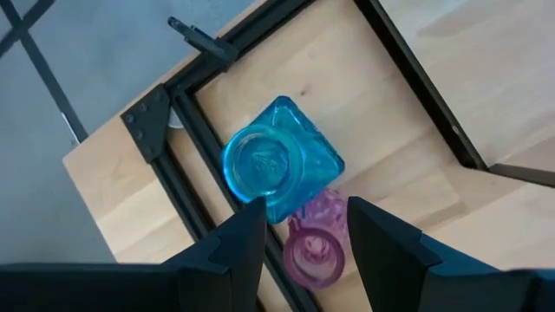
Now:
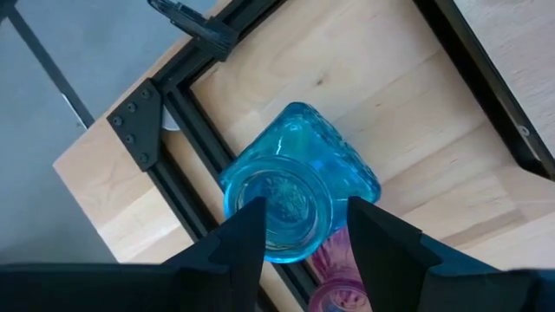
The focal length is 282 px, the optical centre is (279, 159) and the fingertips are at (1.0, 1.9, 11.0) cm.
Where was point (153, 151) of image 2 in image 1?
[159, 145]
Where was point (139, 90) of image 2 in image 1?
[152, 93]
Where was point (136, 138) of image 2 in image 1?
[145, 133]
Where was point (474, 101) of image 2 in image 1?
[423, 112]
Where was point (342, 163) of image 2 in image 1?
[316, 144]
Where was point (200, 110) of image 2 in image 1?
[202, 113]
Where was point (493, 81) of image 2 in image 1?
[431, 91]
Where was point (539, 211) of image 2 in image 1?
[480, 203]
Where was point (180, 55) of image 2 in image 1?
[190, 66]
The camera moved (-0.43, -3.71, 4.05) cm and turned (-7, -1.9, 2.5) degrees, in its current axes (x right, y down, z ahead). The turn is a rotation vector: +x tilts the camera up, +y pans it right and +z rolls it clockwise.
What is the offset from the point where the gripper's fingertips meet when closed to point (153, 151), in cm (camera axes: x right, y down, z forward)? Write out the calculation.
Same point in image 1: (159, 145)
Lens distortion: small
Without the rotation = (159, 145) rotated by (7, 1.9, -2.5) degrees = (167, 116)
Parallax in y = 116 - 151 = -35 px
Pixels from centre = 116 - 159 = -43 px
Depth = (focal length · move down - pixels from centre · move ahead) / parallax = (282 · (-3.71) - (-43) · 4.05) / (-35) = (-1046.22 - (-174.15)) / (-35) = -872.07 / (-35) = 24.9 cm
Right of the camera = (x - centre x) · depth / focal length = (153 - 279) · 24.9 / 282 = -11.1 cm
Down from the camera = (y - centre y) · depth / focal length = (151 - 159) · 24.9 / 282 = -0.7 cm
From the fingertips = (right, down, depth) - fingertips = (-11.1, -0.7, 24.9) - (1.0, 1.9, 11.0) = (-12.1, -2.6, 13.9) cm
Between the fingers? no
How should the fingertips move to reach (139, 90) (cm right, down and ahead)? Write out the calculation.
Same point in image 1: (152, 93)
Lens distortion: small
Without the rotation = (152, 93) rotated by (7, 1.9, -2.5) degrees = (155, 62)
Parallax in y = 62 - 90 = -28 px
Pixels from centre = 62 - 159 = -97 px
Depth = (focal length · move down - pixels from centre · move ahead) / parallax = (282 · (-3.71) - (-97) · 4.05) / (-28) = (-1046.22 - (-392.85)) / (-28) = -653.37 / (-28) = 23.3 cm
Right of the camera ≈ -11.8 cm
Down from the camera ≈ -5.8 cm
From the fingertips = (right, down, depth) - fingertips = (-11.8, -5.8, 23.3) - (1.0, 1.9, 11.0) = (-12.8, -7.7, 12.3) cm
Between the fingers? no
